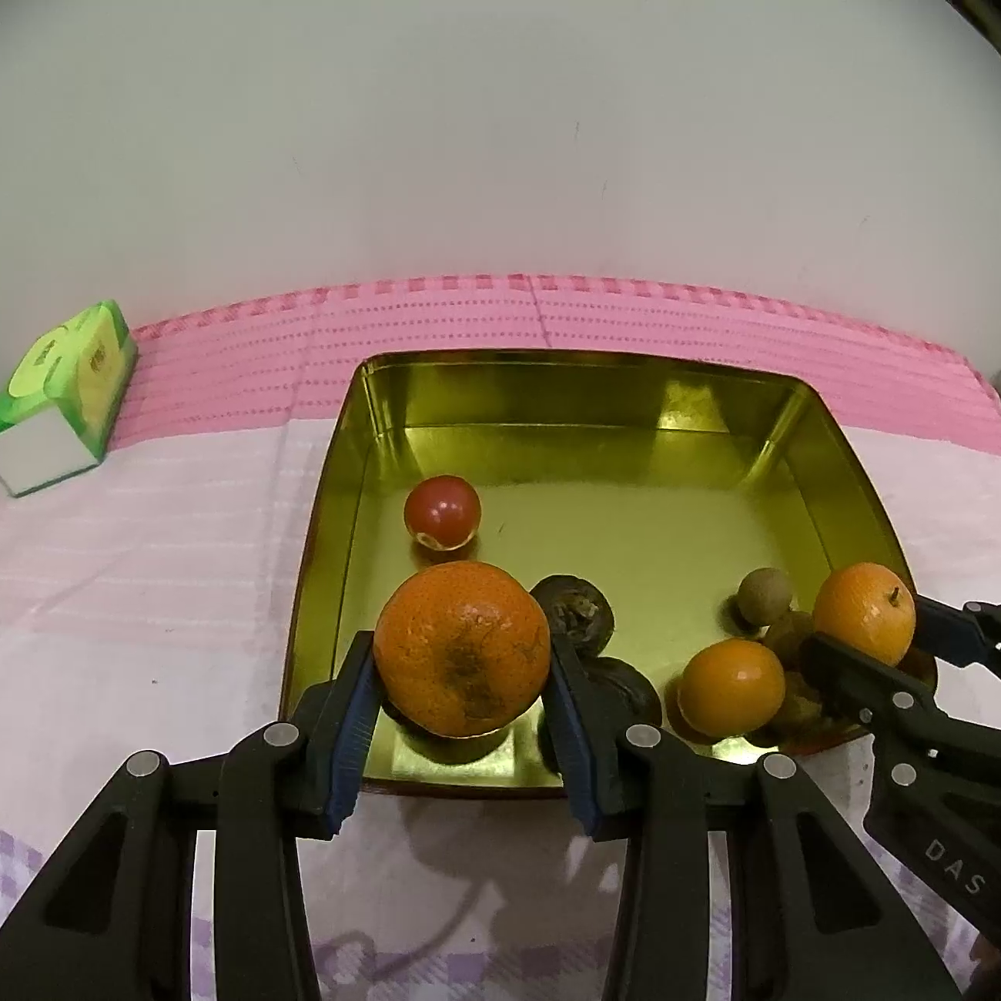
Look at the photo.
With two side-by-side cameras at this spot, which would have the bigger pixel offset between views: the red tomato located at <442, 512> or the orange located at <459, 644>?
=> The orange
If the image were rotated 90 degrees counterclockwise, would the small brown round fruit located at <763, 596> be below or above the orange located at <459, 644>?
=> Above
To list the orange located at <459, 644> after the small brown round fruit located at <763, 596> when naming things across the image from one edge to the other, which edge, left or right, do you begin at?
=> Right
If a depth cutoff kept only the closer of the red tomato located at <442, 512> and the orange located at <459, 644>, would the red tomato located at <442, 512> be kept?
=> No
